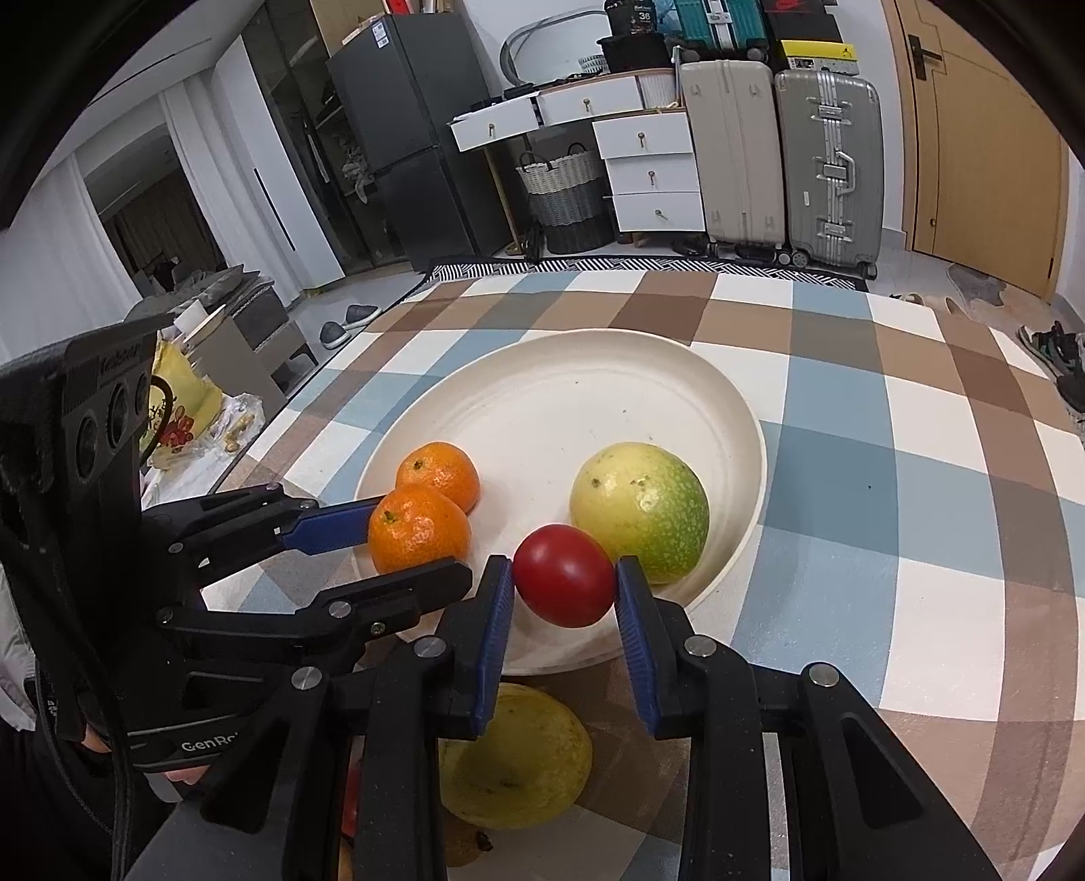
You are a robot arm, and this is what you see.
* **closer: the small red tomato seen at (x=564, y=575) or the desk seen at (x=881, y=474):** The small red tomato.
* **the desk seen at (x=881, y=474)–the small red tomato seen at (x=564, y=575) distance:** 16.2 cm.
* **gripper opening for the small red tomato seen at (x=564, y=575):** 3.1 cm.
